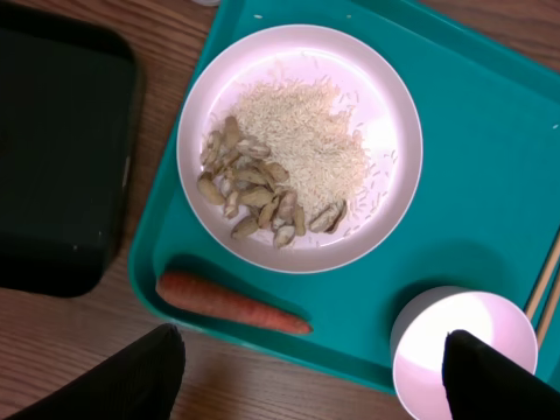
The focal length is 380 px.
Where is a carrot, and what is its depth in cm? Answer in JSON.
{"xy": [188, 292], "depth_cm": 28.7}
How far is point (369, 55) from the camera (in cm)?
28.4
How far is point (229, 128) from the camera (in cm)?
28.5
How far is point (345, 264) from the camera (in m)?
0.305
